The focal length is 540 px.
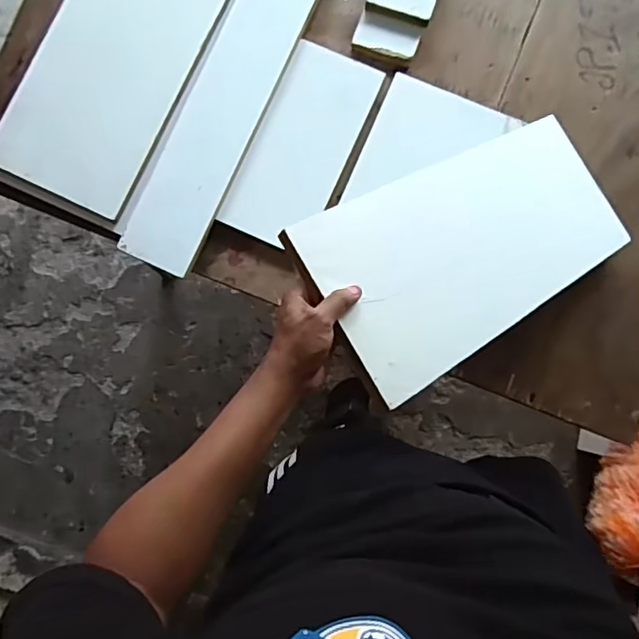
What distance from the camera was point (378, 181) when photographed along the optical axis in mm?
789

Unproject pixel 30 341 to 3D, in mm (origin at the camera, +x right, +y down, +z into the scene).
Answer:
(-861, 66, 1546)

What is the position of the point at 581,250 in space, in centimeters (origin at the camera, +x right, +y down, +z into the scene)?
(34.9, -9.2, 74.3)

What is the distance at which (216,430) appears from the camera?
0.47 meters

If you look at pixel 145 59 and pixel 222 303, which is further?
pixel 222 303

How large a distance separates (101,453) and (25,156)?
3.347ft

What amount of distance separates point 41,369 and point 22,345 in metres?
0.09

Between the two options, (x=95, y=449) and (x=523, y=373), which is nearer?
(x=523, y=373)

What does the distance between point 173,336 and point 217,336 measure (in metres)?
0.13

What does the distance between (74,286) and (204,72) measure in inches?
38.60

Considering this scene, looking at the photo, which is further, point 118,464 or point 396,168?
point 118,464

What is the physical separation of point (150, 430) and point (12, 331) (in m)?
0.51

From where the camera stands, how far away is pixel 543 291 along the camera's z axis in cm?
67.9

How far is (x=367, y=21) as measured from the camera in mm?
822

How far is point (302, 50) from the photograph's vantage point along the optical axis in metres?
0.81

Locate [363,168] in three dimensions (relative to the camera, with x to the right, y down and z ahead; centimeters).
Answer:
(6.3, -22.0, 79.6)

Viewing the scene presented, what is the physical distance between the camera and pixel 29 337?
154.7cm

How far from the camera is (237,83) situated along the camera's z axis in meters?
0.80

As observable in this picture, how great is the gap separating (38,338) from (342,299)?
1342mm

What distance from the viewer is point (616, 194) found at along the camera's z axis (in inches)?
32.40

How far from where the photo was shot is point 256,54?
2.639ft
